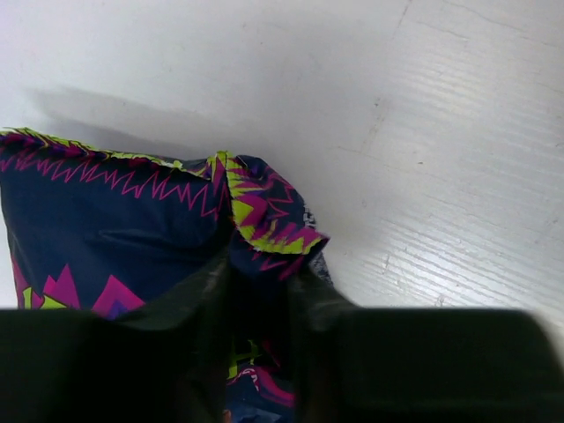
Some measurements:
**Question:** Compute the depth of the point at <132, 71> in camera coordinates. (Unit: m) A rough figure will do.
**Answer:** The depth is 0.17 m.

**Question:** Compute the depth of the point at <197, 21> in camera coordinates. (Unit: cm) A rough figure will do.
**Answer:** It's 16 cm away.

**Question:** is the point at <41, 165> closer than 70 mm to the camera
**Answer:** no

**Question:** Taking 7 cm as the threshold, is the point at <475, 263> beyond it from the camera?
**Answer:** yes

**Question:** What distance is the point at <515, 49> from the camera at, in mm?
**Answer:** Depth: 131 mm.

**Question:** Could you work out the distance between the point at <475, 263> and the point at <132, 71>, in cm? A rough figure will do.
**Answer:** Straight line: 19 cm.

